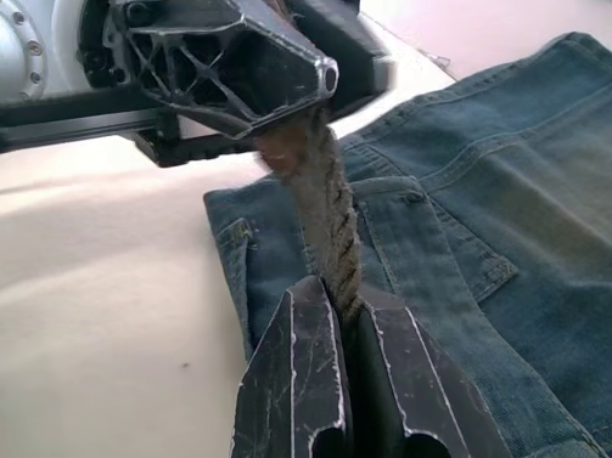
Operator: Say which is more distant from the camera: the denim shorts at (549, 232) or point (301, 101). Use a full sentence.
Robot: Ranking the denim shorts at (549, 232) and point (301, 101) by depth, the farther comes out as the denim shorts at (549, 232).
Operator: Depth estimate for point (329, 339), please. (in meters) Use a full sentence.
Robot: From where the picture was taken, point (329, 339) is about 0.068 meters away.
Operator: Point (425, 198) is how far from the camera? (in meters) Use a full sentence.
Robot: The range from the camera to point (425, 198) is 0.284 meters.
Operator: Out of point (15, 85) and point (419, 162), which is closer in? Use a full sentence.
Robot: Checking point (15, 85) against point (419, 162), the one with less depth is point (15, 85).
Operator: camera to point (533, 90) distance pls
(in meters) Use a full sentence.
Robot: From where the picture was taken, point (533, 90) is about 0.362 meters away.
